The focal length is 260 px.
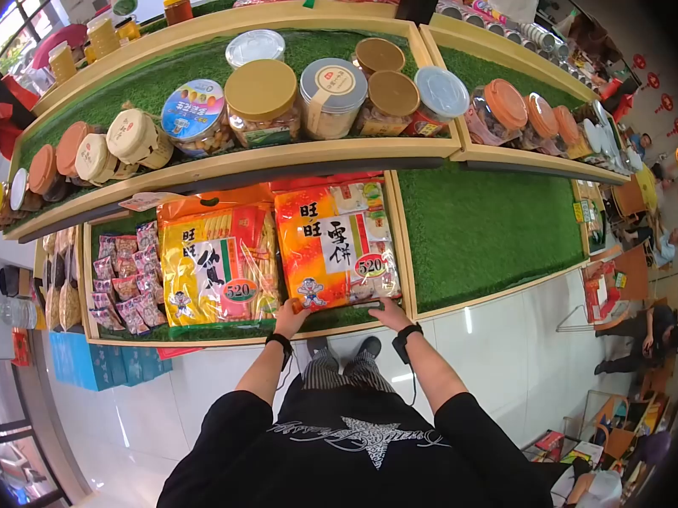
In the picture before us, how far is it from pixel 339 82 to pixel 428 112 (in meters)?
0.14

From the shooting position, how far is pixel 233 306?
676 millimetres

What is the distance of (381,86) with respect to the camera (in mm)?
282

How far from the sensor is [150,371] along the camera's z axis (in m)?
0.96

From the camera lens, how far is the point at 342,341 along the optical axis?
1.35 m

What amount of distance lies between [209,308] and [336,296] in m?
0.37

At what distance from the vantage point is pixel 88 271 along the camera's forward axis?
2.057 ft

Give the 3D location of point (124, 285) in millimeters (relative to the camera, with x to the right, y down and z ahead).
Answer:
(-680, 108, 616)

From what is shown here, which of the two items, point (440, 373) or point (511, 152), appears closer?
point (440, 373)

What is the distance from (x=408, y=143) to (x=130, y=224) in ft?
2.87

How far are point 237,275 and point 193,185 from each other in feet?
1.15

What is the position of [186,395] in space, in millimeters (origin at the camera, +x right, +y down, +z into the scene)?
(-856, 818, 1133)

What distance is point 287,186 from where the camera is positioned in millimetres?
728

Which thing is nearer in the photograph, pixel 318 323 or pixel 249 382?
pixel 249 382

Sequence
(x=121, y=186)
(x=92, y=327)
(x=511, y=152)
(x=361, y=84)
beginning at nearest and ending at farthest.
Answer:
(x=361, y=84), (x=121, y=186), (x=511, y=152), (x=92, y=327)

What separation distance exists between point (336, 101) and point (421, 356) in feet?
1.45

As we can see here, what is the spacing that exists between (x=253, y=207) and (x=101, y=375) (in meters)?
0.94

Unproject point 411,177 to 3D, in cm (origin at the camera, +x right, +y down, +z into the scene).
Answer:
(24.2, -25.2, 81.7)

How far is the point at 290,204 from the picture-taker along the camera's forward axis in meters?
0.71

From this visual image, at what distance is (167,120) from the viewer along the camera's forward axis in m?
0.27

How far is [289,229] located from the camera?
2.314 feet

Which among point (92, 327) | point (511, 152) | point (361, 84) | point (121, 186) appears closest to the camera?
point (361, 84)
